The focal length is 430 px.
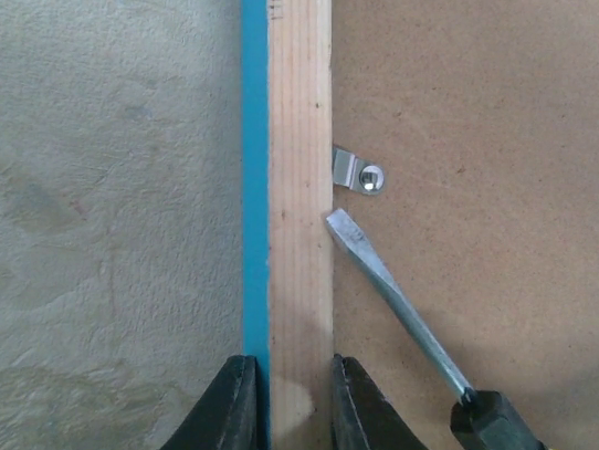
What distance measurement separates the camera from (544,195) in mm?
123

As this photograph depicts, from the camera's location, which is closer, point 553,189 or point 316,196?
point 316,196

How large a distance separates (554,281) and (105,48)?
0.131 m

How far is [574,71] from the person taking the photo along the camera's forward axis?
0.127 m

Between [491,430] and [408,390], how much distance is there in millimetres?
27

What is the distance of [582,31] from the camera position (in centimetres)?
12.8

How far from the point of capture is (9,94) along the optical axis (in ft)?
0.280

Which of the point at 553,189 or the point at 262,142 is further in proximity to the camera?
the point at 553,189

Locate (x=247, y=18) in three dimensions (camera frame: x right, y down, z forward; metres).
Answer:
(-0.012, -0.046, 0.095)

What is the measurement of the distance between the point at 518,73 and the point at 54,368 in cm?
13.6

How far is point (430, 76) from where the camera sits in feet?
0.359

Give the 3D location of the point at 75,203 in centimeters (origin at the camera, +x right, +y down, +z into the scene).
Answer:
(-4.7, -0.4, 9.0)

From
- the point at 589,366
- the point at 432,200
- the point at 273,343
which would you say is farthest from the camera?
the point at 589,366

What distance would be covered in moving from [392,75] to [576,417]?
11.3cm

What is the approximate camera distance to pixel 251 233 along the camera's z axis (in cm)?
9.5

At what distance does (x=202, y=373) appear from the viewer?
0.323 ft

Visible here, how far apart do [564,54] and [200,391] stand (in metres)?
0.135

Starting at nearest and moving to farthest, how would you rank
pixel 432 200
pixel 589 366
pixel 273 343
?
1. pixel 273 343
2. pixel 432 200
3. pixel 589 366

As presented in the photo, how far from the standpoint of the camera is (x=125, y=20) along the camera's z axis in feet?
0.306

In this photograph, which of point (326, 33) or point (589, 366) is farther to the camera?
point (589, 366)

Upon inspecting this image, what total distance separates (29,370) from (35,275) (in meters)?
0.020

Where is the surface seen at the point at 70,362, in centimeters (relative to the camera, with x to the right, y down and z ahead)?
(-4.8, 2.9, 8.9)

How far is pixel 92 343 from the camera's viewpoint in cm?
9.0
